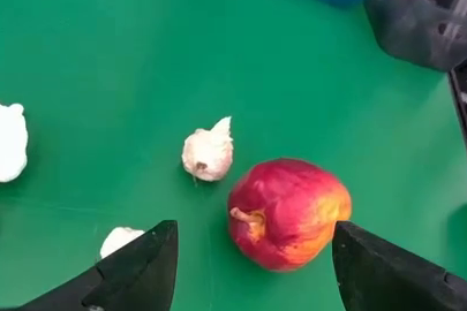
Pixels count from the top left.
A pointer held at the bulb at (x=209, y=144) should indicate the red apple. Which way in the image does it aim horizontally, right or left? Right
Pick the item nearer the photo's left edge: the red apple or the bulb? The bulb
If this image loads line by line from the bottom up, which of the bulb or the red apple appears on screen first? The red apple
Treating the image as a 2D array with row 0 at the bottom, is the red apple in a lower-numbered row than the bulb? Yes
